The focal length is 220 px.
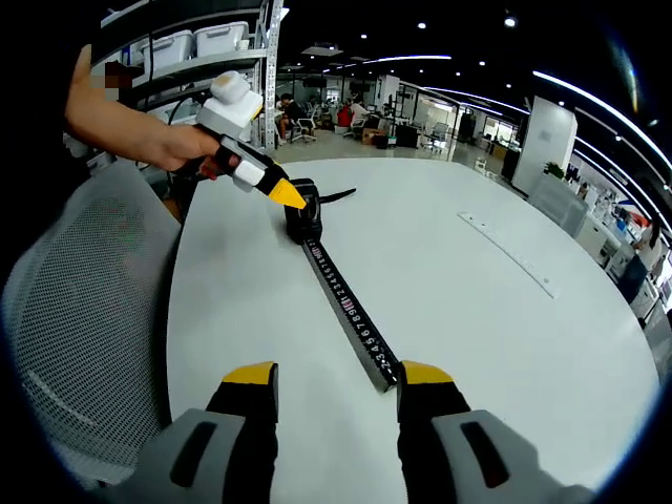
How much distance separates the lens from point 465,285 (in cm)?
28.8

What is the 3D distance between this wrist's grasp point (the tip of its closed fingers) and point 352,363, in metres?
0.08

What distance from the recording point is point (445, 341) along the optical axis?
21.6 centimetres

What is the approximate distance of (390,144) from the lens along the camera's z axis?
14.133 ft

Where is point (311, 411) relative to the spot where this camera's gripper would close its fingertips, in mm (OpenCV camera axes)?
(-28, 68, 31)

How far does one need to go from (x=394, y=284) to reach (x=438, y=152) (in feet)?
17.17

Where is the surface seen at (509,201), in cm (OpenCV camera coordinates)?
(65.0, -22.3, 64.5)

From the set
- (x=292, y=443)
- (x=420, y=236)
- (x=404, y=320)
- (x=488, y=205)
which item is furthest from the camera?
(x=488, y=205)

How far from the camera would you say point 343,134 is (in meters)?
4.82

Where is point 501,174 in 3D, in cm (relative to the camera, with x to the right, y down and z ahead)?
(398.6, -208.7, 412.3)

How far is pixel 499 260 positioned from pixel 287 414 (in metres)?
0.41

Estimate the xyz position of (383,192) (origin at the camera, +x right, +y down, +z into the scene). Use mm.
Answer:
(105, -160, 509)

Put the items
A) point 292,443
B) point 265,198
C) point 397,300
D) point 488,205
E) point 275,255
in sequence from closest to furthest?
point 292,443, point 397,300, point 275,255, point 265,198, point 488,205

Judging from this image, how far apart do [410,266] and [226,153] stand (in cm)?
28.8

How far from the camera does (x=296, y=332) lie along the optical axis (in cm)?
21.8

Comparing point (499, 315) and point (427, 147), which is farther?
point (427, 147)

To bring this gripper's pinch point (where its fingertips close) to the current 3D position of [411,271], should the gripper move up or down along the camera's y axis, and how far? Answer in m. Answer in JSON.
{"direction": "up", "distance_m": 0.045}

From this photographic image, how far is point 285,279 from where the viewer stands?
0.27 meters

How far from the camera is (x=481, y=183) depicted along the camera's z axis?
745 millimetres

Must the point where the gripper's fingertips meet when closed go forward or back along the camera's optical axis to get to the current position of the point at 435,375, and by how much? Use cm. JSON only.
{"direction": "back", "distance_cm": 4.0}

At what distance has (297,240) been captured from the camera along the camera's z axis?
1.077ft

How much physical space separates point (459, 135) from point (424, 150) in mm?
1906

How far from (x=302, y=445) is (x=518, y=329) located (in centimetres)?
29.9

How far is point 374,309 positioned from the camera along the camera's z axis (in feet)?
0.81

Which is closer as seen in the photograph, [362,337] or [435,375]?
[435,375]

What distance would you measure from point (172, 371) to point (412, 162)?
93.5cm

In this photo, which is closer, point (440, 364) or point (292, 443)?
point (292, 443)
